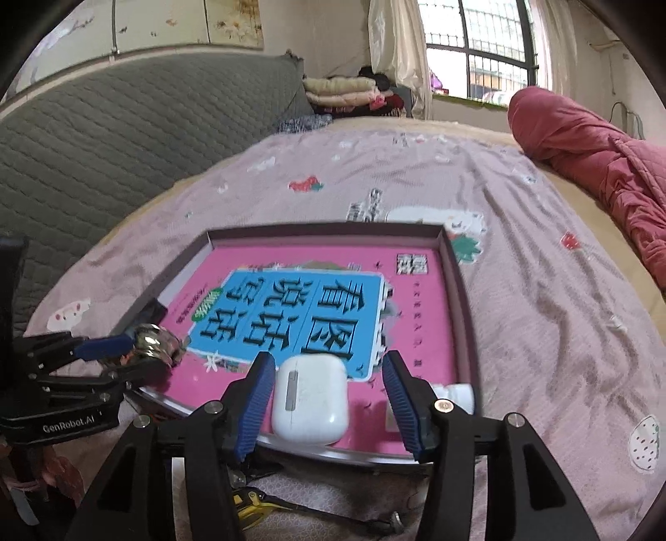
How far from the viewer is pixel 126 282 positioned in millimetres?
296

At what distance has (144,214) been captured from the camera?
0.494m

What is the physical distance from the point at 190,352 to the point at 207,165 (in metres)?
0.884

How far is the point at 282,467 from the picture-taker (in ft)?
0.414

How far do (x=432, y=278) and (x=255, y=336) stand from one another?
16.5cm

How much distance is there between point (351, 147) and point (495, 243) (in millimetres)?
512

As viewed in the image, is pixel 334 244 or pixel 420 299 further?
pixel 334 244

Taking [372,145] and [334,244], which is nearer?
[334,244]

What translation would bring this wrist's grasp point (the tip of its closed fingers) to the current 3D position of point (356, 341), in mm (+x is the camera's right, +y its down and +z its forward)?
(18, 1, 55)

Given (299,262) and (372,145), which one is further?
(372,145)

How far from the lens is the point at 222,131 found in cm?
83.9

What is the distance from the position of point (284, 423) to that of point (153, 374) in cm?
10.5

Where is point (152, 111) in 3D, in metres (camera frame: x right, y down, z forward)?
(-0.588, -0.595, 0.527)

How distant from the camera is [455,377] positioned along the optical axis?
0.479 feet

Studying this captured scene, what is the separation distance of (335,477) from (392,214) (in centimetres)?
33.0

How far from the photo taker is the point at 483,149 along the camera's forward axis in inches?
23.67

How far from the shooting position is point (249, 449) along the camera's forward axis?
7.2 centimetres

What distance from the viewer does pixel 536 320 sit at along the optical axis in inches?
7.04

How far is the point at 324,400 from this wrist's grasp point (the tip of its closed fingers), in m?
0.023

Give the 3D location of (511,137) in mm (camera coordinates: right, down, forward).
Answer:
(999, -850, 948)

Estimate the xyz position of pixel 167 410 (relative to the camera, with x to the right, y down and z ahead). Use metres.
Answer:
(-0.127, 0.093, 0.154)

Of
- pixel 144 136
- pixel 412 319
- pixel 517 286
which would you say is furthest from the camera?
pixel 144 136

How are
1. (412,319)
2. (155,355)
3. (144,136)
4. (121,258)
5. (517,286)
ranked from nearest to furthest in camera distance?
(155,355), (412,319), (517,286), (121,258), (144,136)

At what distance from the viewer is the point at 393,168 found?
0.477m

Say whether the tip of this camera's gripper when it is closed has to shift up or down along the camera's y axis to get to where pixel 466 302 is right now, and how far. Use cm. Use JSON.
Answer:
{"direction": "up", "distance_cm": 2.9}

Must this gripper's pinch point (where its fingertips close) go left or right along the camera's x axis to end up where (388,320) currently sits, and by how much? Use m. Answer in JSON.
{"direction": "right", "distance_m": 0.044}

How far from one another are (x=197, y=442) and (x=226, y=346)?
0.145 m
